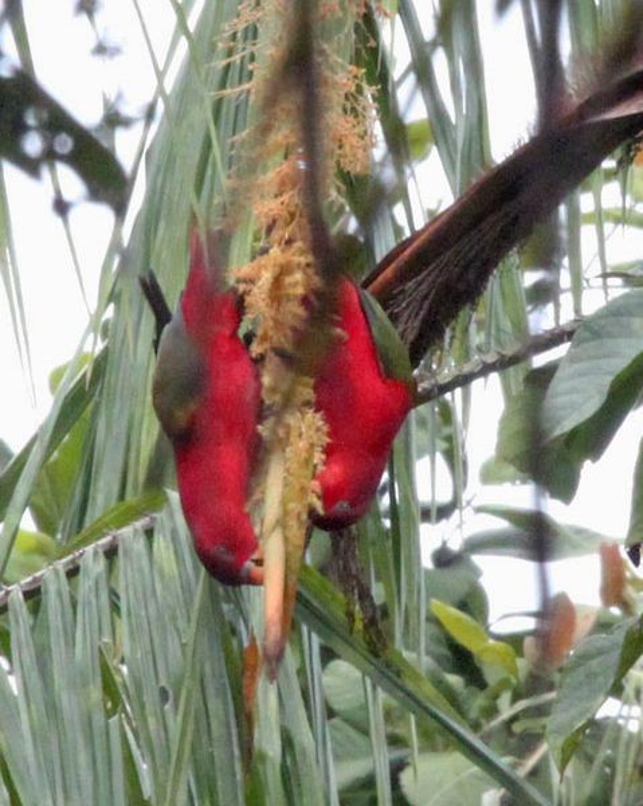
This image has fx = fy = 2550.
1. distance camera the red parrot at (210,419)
174.4 cm, roughly.
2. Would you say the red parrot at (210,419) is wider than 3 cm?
yes
